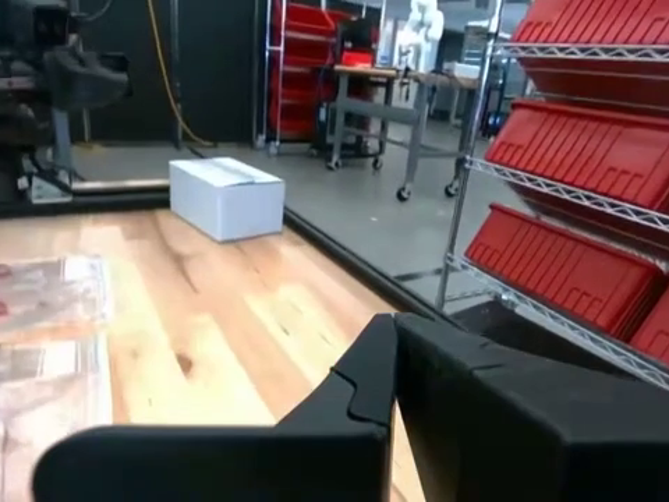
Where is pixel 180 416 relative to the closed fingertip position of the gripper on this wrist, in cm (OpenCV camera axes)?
(-11.9, 9.4, 20.3)

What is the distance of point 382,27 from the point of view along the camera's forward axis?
13.422 feet

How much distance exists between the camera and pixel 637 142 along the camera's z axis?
1.058m

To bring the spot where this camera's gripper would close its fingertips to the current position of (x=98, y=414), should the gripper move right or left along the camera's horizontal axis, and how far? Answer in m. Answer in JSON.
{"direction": "left", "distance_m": 0.172}

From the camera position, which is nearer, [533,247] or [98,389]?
[98,389]

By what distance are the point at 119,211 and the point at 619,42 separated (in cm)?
112.1

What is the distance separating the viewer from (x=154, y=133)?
4184 mm

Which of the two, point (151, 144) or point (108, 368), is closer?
point (108, 368)

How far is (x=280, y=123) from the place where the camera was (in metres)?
4.387

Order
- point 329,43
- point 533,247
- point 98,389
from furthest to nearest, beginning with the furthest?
1. point 329,43
2. point 533,247
3. point 98,389

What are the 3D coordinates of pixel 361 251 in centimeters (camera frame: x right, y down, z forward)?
(15.2, 0.5, 249.3)

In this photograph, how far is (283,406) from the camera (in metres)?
0.328

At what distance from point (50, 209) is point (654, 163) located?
3.969 feet

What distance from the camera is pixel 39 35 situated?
1.636 feet

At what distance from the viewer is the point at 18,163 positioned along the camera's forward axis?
0.619 metres

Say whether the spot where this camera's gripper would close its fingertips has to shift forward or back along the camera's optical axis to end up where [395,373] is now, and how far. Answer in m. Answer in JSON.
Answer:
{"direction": "back", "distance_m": 0.034}

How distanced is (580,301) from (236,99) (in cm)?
384.9

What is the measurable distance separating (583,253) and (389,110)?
2917mm

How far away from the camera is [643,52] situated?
0.951 m

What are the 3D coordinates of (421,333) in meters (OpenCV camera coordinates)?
(0.017, 0.016, 0.087)

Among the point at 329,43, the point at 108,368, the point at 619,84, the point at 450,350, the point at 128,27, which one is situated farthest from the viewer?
the point at 329,43

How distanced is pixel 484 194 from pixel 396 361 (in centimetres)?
350.2

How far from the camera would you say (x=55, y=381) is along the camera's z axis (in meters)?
0.331

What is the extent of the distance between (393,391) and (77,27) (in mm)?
624

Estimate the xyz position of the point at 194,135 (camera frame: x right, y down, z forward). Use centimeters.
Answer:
(-131.7, -108.3, 429.3)

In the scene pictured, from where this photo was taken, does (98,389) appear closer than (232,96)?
Yes

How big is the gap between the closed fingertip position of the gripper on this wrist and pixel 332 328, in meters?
0.331
